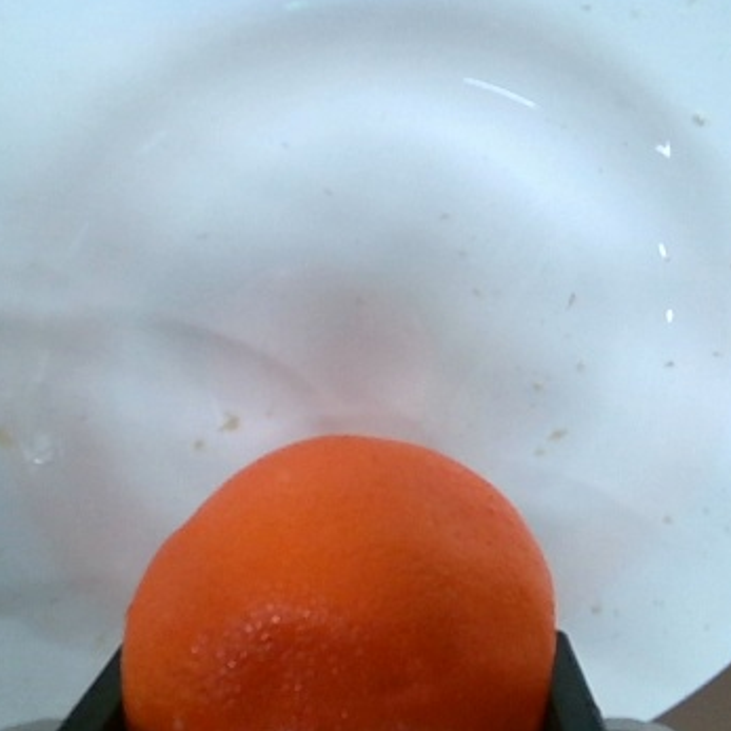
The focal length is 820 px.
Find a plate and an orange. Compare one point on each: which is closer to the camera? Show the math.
Plate: pixel (207, 156), depth ≈ 15.0 cm
Orange: pixel (338, 654), depth ≈ 11.9 cm
Comparison: 11.9 < 15.0
Closer: orange
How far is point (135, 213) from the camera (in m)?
0.15
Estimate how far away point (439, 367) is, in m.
0.17
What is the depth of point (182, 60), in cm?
14.1
